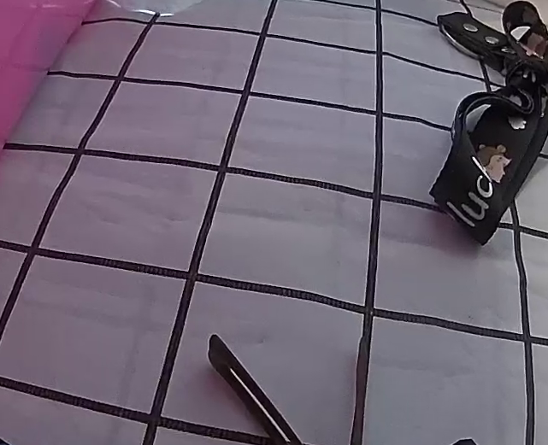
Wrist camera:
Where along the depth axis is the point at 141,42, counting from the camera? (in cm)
About 19.8 cm

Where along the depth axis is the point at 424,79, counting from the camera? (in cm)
About 19.7 cm

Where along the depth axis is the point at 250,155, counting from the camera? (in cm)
About 16.3 cm

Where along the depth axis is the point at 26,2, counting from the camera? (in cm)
About 14.8 cm

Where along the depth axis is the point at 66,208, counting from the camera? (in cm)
About 14.6 cm

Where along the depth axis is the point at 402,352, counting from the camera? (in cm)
About 12.7 cm

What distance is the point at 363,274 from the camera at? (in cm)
About 14.0 cm

